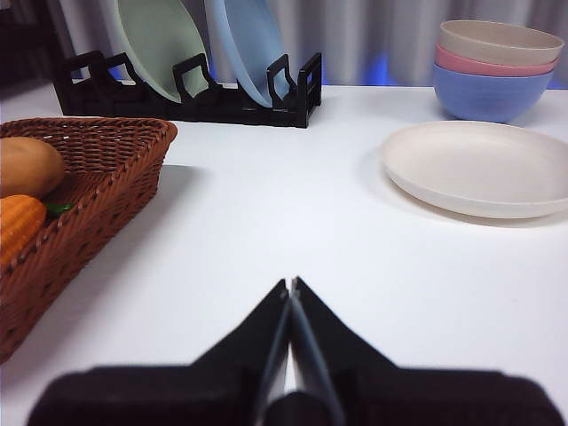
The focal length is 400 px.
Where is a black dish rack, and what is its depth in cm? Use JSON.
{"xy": [99, 95], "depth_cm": 61.4}
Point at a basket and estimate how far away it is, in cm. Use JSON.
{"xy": [113, 155], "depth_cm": 41.5}
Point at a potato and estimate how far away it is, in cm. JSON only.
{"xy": [32, 170], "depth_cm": 33.9}
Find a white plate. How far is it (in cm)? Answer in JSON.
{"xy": [470, 168], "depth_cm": 42.9}
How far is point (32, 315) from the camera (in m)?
0.253
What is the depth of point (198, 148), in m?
0.511
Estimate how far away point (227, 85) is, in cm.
74.8
